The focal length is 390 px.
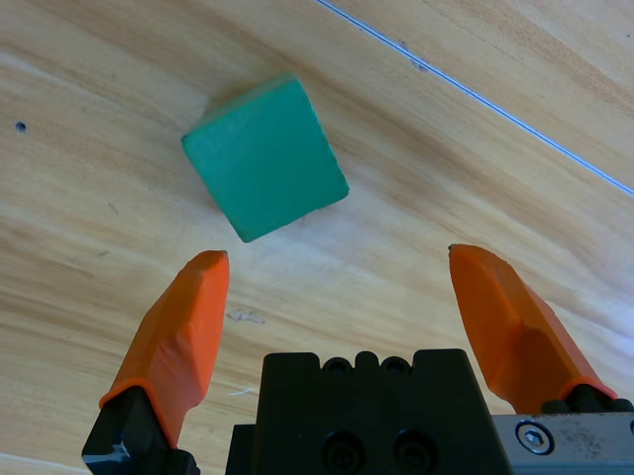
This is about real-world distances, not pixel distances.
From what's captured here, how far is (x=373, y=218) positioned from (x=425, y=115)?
4.9 cm

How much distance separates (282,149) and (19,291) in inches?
5.86

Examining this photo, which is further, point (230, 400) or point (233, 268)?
point (230, 400)

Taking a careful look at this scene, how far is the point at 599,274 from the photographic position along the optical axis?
206 millimetres

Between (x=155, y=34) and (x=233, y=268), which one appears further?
(x=233, y=268)

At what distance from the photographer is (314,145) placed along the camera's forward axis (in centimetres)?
12.0

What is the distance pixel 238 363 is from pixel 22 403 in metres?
0.118

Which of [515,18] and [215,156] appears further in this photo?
[515,18]

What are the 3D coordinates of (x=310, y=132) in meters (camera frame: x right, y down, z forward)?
(-0.002, -0.033, 0.118)

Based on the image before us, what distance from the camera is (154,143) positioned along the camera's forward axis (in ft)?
0.508

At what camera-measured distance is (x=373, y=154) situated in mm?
165

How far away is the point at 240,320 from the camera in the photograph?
0.197 meters

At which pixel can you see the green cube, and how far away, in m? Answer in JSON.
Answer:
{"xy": [264, 158], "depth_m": 0.120}

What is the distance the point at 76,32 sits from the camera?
0.444ft

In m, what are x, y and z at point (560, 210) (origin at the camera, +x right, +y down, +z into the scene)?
(0.117, -0.015, 0.186)

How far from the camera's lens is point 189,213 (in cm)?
16.9

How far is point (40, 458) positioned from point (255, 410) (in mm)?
131

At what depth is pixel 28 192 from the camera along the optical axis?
0.520 ft
